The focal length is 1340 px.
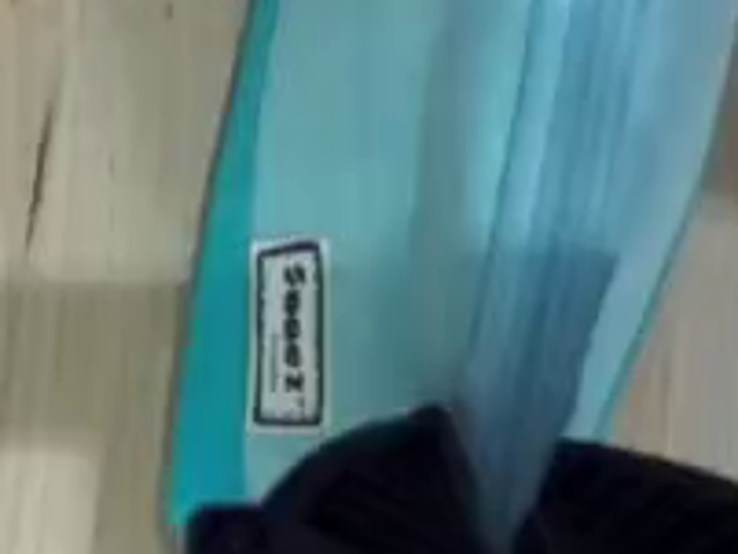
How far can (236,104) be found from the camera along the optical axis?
26.2cm

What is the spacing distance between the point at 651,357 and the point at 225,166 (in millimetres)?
102

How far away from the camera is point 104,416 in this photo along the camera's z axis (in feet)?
0.879

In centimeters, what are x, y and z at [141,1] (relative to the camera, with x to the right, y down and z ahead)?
(-4.8, -5.8, 28.3)

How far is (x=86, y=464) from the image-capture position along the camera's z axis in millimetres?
266

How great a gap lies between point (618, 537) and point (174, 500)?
0.123m

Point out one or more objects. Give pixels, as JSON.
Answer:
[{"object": "bag", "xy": [504, 71]}]

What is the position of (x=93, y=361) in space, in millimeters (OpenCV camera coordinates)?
(-56, 17, 269)

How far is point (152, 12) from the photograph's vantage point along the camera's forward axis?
283 millimetres

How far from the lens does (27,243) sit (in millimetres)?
270

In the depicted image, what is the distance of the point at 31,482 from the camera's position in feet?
0.862

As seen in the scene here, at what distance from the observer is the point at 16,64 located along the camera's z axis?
0.905 feet

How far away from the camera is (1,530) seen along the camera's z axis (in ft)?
0.853
